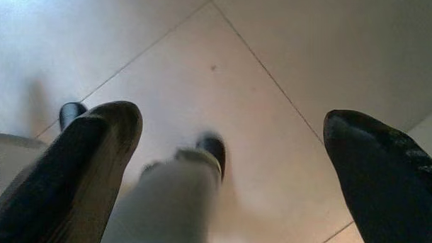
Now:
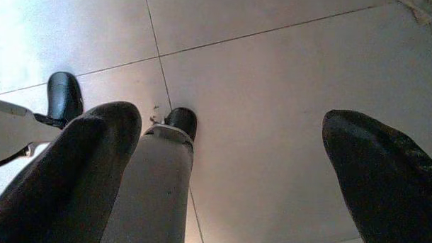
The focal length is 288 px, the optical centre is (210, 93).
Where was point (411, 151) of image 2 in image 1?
on the gripper
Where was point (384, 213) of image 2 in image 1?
on the gripper
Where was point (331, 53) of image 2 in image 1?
out of view
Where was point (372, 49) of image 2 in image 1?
out of view
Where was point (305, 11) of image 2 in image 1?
out of view
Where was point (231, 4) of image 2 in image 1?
out of view
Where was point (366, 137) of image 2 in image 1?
on the gripper
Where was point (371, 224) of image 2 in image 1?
on the gripper
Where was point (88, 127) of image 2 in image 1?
on the gripper
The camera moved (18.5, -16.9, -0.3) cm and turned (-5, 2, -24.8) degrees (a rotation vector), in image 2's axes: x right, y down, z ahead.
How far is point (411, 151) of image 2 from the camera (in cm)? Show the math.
Match in image 1: it moves with the camera, so can't triangulate
Depth by eye ≈ 6.8 cm
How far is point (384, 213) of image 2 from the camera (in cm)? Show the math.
Match in image 1: it moves with the camera, so can't triangulate
Depth by eye ≈ 7.0 cm
